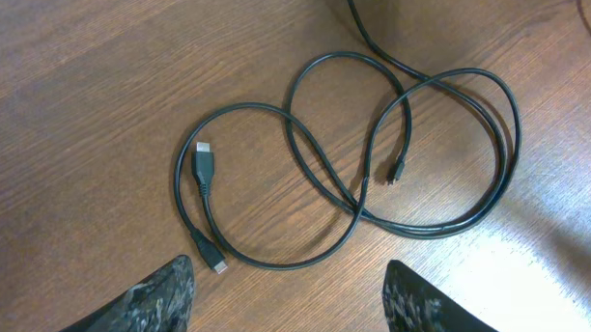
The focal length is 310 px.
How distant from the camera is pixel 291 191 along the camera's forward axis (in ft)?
1.025

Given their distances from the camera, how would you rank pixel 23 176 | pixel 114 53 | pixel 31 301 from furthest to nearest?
pixel 114 53
pixel 23 176
pixel 31 301

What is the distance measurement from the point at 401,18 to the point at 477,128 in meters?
0.159

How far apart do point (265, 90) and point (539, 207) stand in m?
0.323

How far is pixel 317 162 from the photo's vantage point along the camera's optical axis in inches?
12.69

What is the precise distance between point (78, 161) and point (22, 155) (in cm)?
5.1

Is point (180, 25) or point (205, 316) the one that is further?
point (180, 25)

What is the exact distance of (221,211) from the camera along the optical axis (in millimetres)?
301

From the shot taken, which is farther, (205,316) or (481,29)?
(481,29)

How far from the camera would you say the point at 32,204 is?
0.284 meters

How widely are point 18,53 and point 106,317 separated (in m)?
0.383

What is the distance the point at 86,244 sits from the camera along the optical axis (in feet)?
0.922

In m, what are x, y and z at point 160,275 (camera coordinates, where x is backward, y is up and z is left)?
(-0.078, -0.027, 0.033)

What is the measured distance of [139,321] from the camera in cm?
6.1

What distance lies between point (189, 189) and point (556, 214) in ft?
1.275

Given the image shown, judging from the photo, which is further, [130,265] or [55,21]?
[55,21]

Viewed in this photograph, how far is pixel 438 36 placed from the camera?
0.376 m

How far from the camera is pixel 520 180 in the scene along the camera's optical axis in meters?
0.342

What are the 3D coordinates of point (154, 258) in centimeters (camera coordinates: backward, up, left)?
(-28.4, -8.4, 12.8)

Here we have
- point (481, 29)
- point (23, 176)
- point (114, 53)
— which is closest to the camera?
point (23, 176)

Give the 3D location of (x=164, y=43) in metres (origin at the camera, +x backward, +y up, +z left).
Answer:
(-0.336, 0.132, 0.141)

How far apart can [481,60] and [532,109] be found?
0.272 ft

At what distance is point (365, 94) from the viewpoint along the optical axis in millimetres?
347
